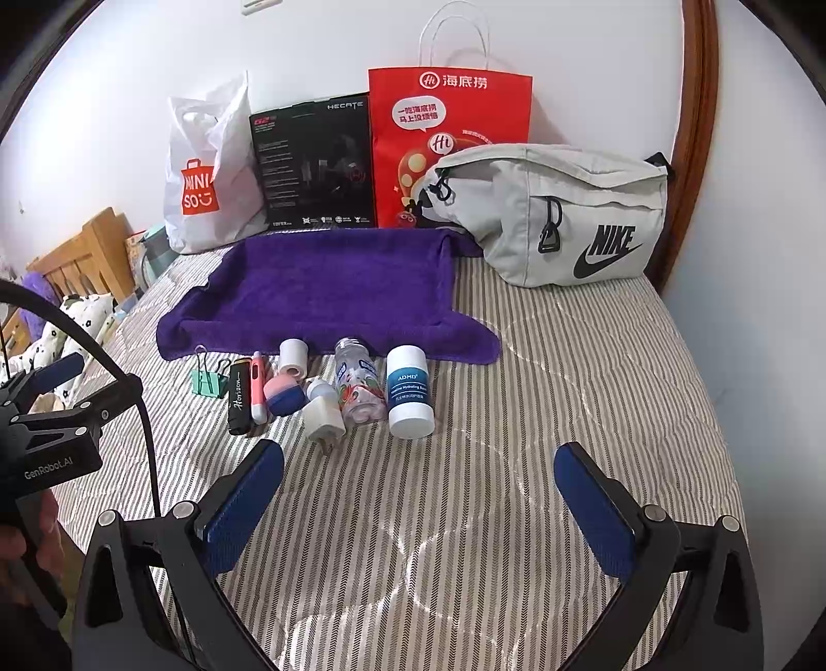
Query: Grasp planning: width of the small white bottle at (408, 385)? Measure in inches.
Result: ~1.4 inches
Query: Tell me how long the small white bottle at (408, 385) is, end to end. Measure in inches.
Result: ~3.1 inches
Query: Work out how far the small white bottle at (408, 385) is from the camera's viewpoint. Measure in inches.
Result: ~9.8 inches
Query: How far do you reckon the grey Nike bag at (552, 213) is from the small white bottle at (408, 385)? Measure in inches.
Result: ~9.9 inches
